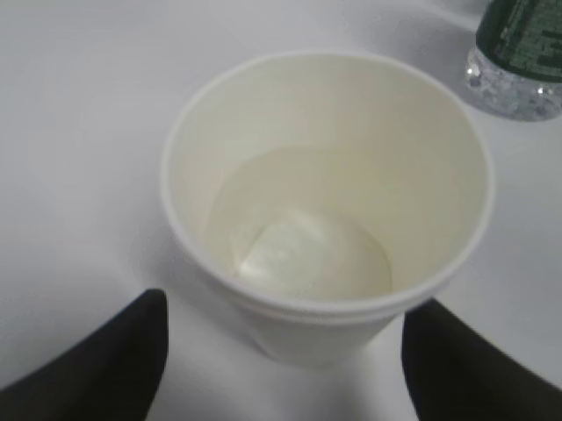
Suppose the frame were flipped horizontally; would the bottle at x=514, y=66 then be leftward of the cup?
Answer:
yes
After the bottle at x=514, y=66 and the cup trade places, the bottle at x=514, y=66 ends up on which side of where it started in the image, left or right?
Answer:
left
